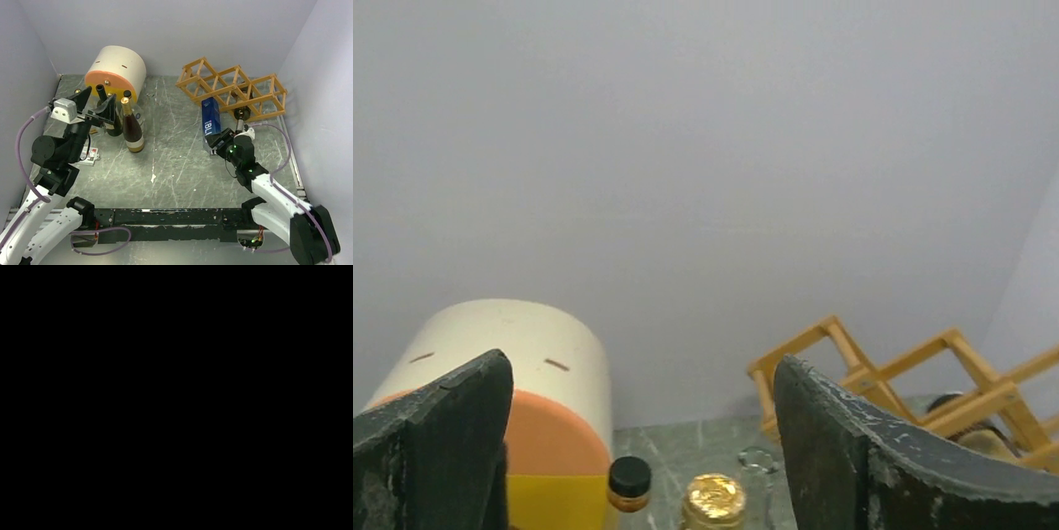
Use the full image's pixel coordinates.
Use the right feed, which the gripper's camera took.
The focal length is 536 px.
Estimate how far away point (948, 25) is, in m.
0.65
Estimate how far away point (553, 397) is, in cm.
42.2
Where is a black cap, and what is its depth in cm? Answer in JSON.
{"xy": [632, 476], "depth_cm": 34.1}
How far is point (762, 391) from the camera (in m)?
0.61
